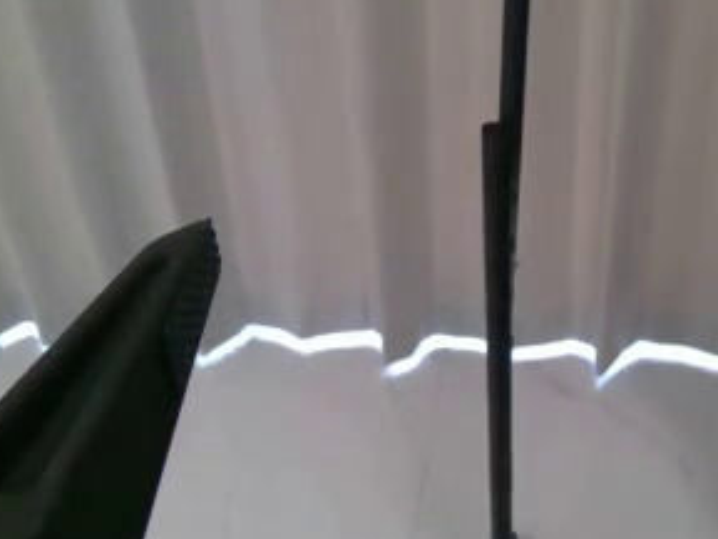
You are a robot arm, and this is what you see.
**Question:** Is it pixel <582, 8> or pixel <73, 229> that's closer to the camera?
A) pixel <582, 8>
B) pixel <73, 229>
**Answer:** A

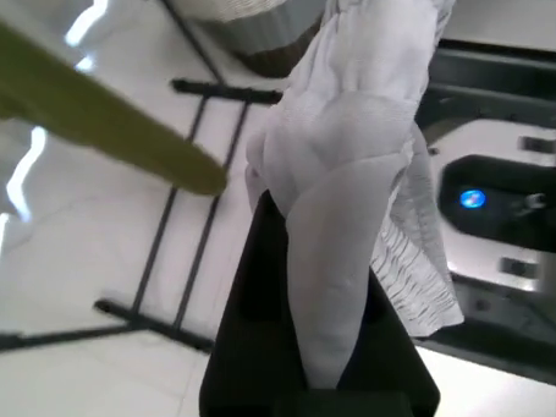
**Question:** Is it pixel <84, 202> or pixel <281, 20> that's closer to the camera?
A) pixel <84, 202>
B) pixel <281, 20>
**Answer:** B

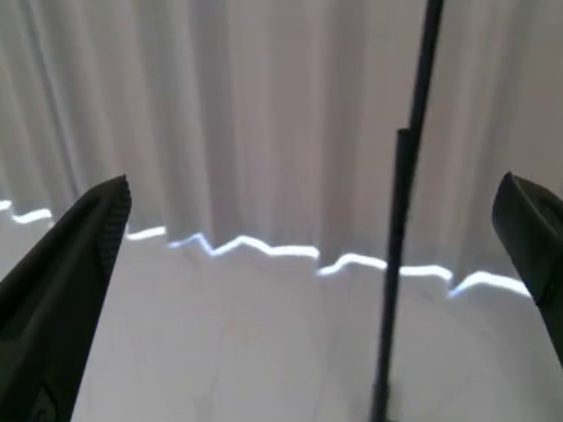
**Question:** Is it pixel <366, 84> or pixel <262, 276> that's closer to the camera?
A) pixel <366, 84>
B) pixel <262, 276>
**Answer:** A

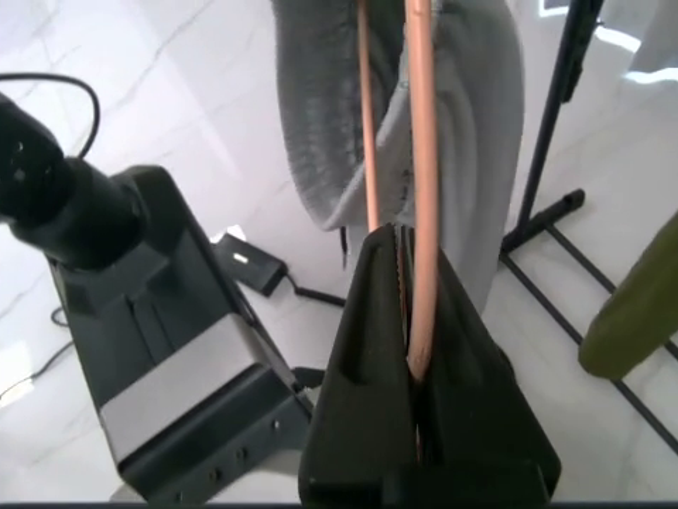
**Question:** Is it pixel <16, 37> or pixel <175, 335> that's closer to the camera?
A) pixel <16, 37>
B) pixel <175, 335>
**Answer:** B

